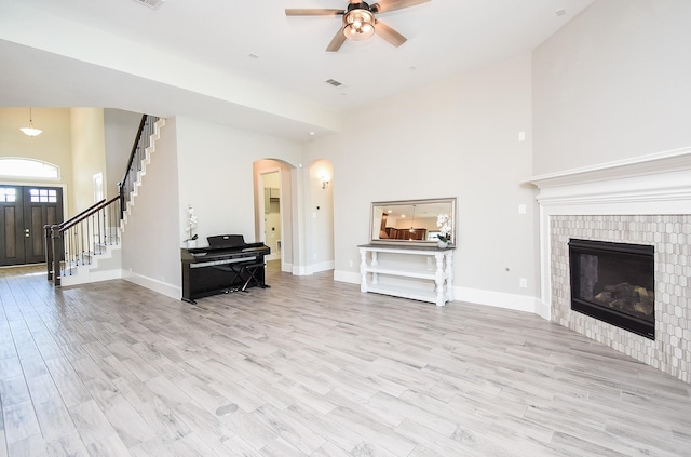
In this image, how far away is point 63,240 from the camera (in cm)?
673

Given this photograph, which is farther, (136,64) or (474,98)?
(474,98)

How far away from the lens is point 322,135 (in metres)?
6.39

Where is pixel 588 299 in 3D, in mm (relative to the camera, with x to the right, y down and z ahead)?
(2525, 739, 3277)

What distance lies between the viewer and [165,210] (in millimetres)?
5312

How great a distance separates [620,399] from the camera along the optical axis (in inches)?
83.9

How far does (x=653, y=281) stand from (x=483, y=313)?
1747 millimetres

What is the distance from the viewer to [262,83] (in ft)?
15.6

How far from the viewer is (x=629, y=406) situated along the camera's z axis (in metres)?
2.04

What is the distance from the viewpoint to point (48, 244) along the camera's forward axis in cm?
672

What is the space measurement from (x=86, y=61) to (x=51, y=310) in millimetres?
3500

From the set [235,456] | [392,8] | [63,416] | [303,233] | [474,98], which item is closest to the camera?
[235,456]

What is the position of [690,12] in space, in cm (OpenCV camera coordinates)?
(246, -154, 225)

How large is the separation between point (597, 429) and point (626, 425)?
0.65 ft

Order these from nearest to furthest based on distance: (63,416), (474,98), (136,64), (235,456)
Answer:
(235,456)
(63,416)
(136,64)
(474,98)

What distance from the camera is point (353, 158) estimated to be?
6020 mm

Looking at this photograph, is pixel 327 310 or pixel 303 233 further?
pixel 303 233

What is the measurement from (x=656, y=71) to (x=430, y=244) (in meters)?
3.04

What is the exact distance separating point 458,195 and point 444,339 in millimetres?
2283

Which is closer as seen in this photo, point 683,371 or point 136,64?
point 683,371

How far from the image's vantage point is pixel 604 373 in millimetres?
2482

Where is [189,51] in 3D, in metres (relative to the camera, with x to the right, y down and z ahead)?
(-1.87, -2.12, 3.79)

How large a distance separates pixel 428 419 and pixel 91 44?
4.57 meters
